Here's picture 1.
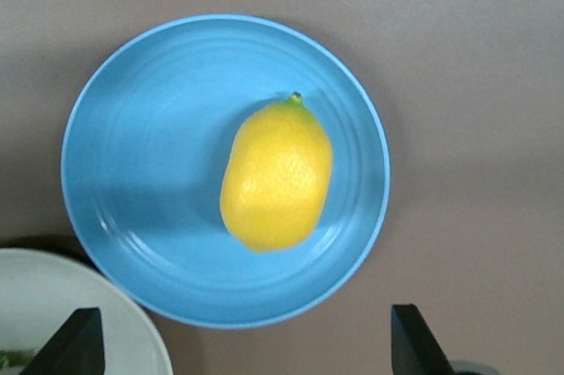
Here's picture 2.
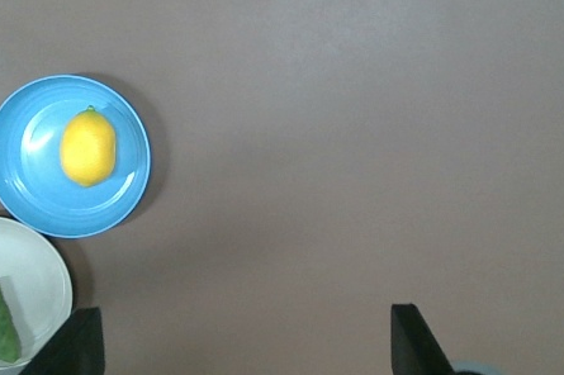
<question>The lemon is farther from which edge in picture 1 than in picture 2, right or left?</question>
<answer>left</answer>
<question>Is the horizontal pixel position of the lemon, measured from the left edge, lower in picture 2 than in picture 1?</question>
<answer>yes</answer>
